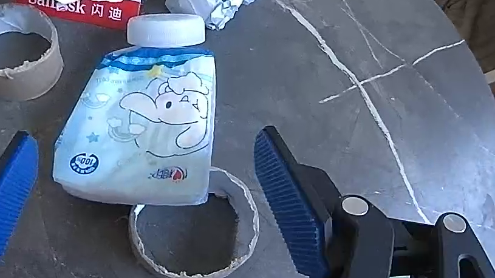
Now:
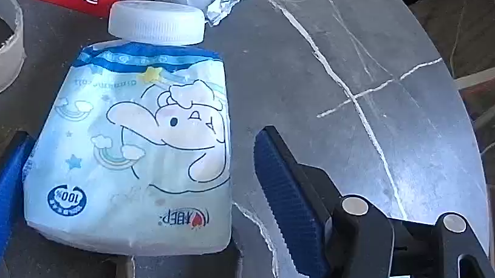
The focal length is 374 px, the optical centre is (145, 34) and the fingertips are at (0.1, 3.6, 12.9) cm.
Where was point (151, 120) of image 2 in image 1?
[152, 105]
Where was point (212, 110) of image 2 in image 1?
[199, 94]
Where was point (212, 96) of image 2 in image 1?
[200, 84]
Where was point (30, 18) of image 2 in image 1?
[66, 35]
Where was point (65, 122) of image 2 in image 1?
[88, 109]
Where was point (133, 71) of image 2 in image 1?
[142, 69]
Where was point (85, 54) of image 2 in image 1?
[107, 59]
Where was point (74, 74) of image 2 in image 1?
[96, 75]
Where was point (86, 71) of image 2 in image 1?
[105, 72]
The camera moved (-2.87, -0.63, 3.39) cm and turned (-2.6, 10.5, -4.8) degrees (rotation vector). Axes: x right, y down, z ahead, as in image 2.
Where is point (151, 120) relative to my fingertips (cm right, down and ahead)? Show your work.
Same point in image 1: (152, 105)
Lens distortion: small
Without the rotation = (152, 105) rotated by (2.6, -10.5, 4.8) degrees = (78, 86)
Parallax in x = 78 − 151 = -73 px
Pixels from centre = 78 − 145 = -67 px
Depth = (focal length × move right − pixels from centre × move ahead) / parallax = (374 × (-2.87) − (-67) × 3.39) / (-73) = (-1073.38 − (-227.13)) / (-73) = -846.25 / (-73) = 11.6 cm
Right of the camera = (x − centre x) × depth / focal length = (151 − 145) × 11.6 / 374 = 0.2 cm
Down from the camera = (y − centre y) × depth / focal length = (120 − 34) × 11.6 / 374 = 2.7 cm
From the fingertips = (right, down, depth) − fingertips = (0.2, 2.7, 11.6) − (0.1, 3.6, 12.9) = (0.1, -0.9, -1.3) cm
If I closed now, would that point be between the fingertips? maybe
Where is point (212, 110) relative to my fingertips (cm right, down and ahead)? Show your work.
Same point in image 1: (199, 94)
Lens distortion: small
Without the rotation = (199, 94) rotated by (2.6, -10.5, 4.8) degrees = (126, 78)
Parallax in x = 126 − 212 = -86 px
Pixels from centre = 126 − 145 = -19 px
Depth = (focal length × move right − pixels from centre × move ahead) / parallax = (374 × (-2.87) − (-19) × 3.39) / (-86) = (-1073.38 − (-64.41)) / (-86) = -1008.97 / (-86) = 11.7 cm
Right of the camera ≈ 2.2 cm
Down from the camera ≈ 2.5 cm
From the fingertips = (right, down, depth) − fingertips = (2.2, 2.5, 11.7) − (0.1, 3.6, 12.9) = (2.1, -1.1, -1.2) cm
If I closed now, would that point be between the fingertips? maybe
